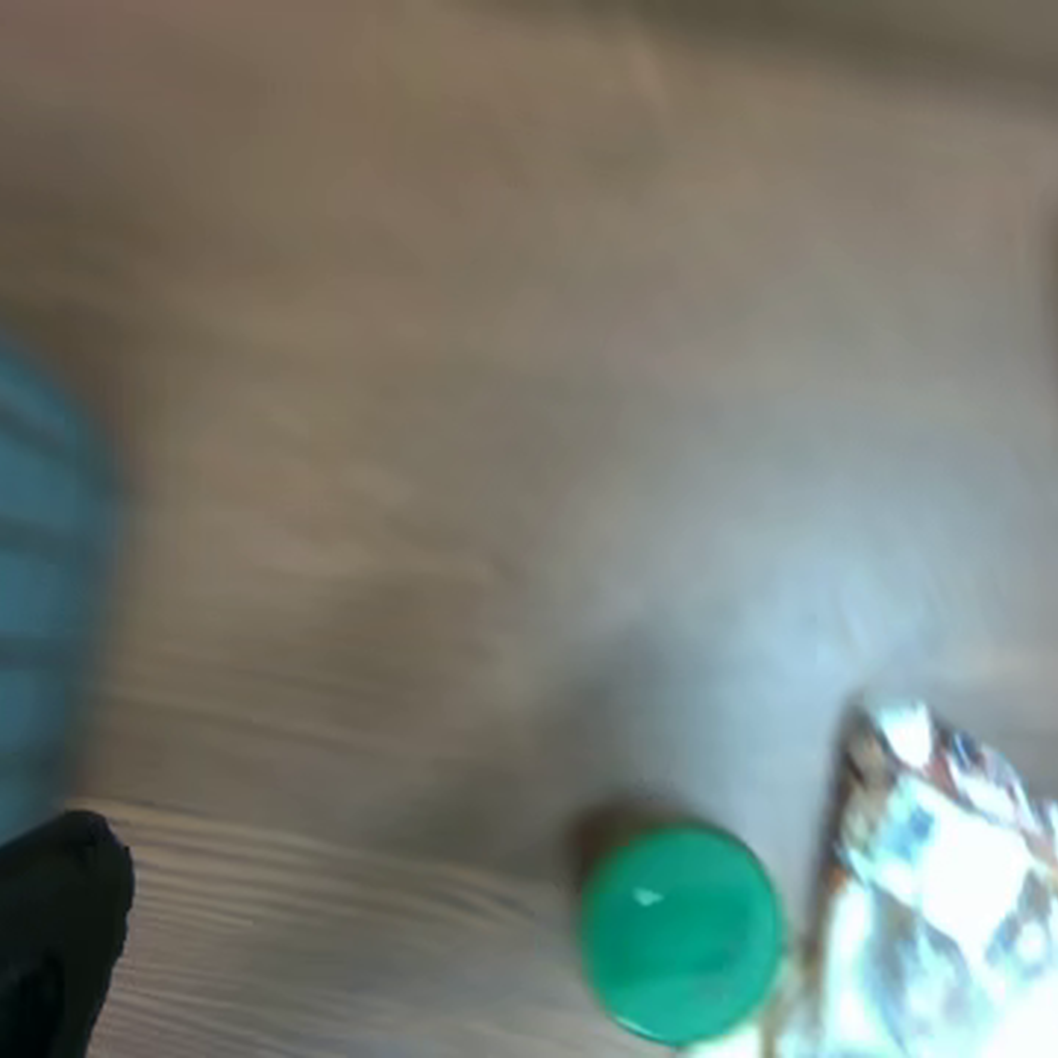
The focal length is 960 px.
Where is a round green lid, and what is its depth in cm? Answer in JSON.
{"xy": [677, 915], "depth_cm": 29.3}
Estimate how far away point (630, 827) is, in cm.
37.8
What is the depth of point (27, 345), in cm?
39.6
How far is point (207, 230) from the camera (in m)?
0.406
